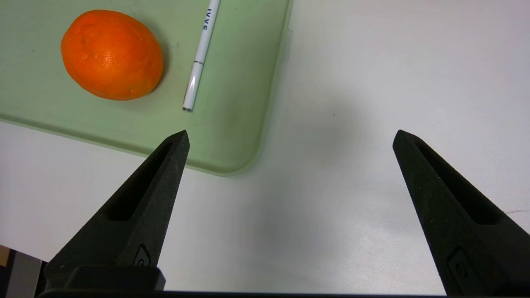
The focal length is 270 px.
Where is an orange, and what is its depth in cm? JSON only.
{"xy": [111, 50], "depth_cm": 20.2}
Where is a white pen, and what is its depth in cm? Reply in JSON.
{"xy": [190, 94], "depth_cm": 25.2}
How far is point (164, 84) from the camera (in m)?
0.27
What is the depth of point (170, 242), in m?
0.26
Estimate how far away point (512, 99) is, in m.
0.20
